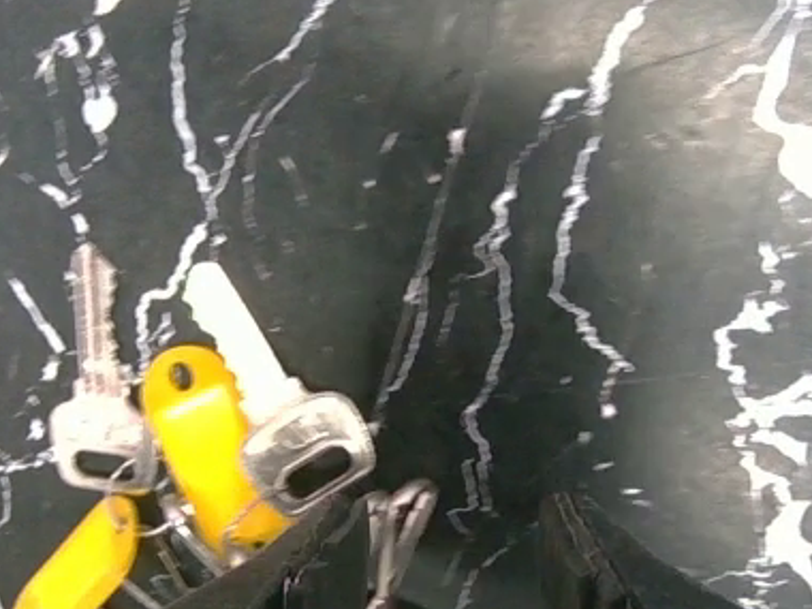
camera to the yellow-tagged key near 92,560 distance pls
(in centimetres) 17.7
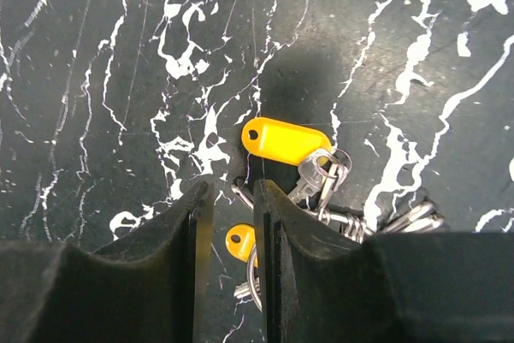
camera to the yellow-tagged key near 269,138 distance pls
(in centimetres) 18.3
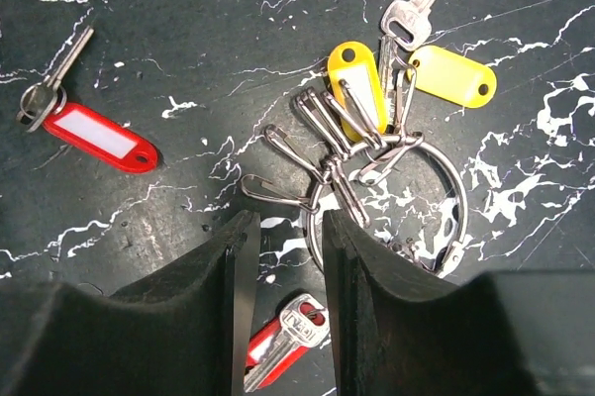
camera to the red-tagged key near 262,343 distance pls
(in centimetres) 18.3
